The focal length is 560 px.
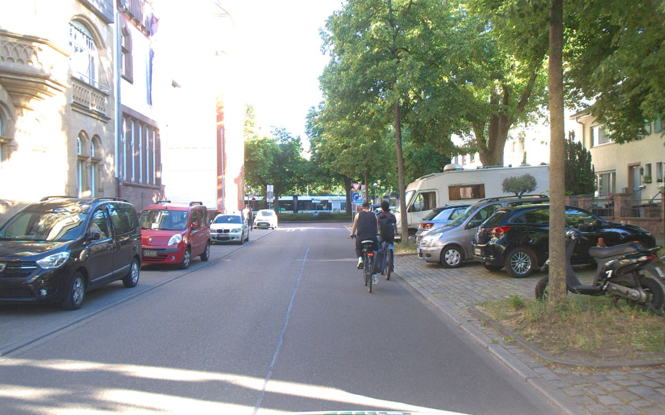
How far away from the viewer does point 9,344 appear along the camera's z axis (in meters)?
6.88

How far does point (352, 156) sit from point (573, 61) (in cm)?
2616

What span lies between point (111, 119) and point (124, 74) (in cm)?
278

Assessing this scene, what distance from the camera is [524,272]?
39.1 ft

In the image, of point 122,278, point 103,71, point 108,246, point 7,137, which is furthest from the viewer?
point 103,71

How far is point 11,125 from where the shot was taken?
1343 centimetres

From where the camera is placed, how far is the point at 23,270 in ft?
27.7

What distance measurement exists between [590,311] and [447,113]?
39.6ft

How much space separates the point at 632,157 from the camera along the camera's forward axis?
29.7 metres

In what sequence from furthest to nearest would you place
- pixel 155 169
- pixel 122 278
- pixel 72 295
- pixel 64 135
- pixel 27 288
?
pixel 155 169
pixel 64 135
pixel 122 278
pixel 72 295
pixel 27 288

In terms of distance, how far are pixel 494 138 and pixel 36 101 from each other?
22.9 meters

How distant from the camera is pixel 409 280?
1280 cm

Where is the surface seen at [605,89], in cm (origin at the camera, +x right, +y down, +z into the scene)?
(315, -130, 659)

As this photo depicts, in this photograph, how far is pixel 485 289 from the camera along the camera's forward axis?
10618mm

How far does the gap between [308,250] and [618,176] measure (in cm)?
1919

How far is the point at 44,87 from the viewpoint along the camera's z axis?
1355cm

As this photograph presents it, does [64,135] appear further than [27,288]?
Yes

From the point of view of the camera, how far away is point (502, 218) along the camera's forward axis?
1273cm

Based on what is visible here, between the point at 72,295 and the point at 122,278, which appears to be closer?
the point at 72,295

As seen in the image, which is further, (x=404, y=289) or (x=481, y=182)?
(x=481, y=182)

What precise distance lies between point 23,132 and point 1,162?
0.86 m

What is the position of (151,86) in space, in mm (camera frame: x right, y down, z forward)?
(-8204, -4942, 24665)

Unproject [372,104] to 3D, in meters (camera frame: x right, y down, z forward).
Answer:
(1.25, -3.46, 20.26)
